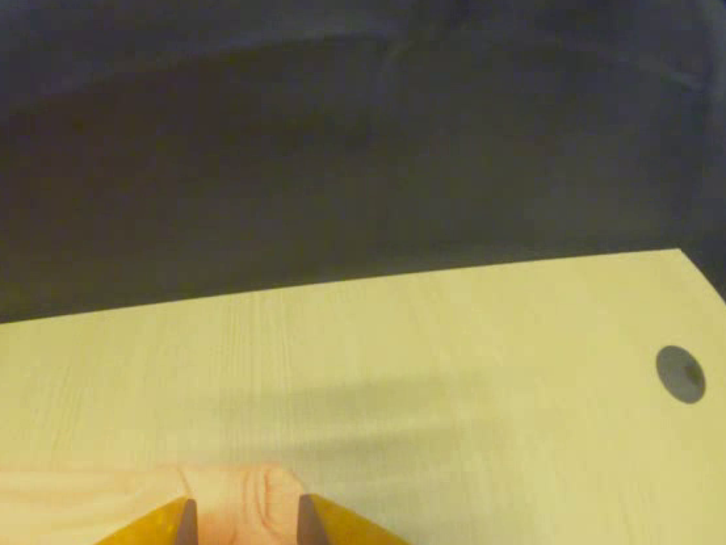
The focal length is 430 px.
* **table (x, y):** (450, 392)
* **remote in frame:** No.
